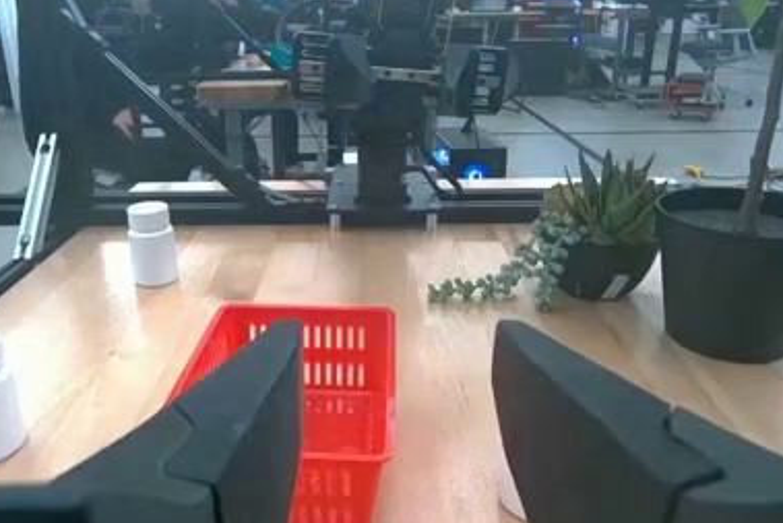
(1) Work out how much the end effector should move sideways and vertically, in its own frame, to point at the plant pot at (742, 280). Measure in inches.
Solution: Right 10 in; down 4 in.
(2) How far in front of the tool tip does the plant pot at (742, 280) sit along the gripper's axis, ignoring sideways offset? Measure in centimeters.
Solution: Approximately 30 cm.
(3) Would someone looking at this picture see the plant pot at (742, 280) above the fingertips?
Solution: Yes.
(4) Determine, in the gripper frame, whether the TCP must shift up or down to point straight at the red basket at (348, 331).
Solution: Down.
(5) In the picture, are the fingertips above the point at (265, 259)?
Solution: No.
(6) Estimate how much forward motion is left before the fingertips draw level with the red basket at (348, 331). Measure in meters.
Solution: Approximately 0.26 m.
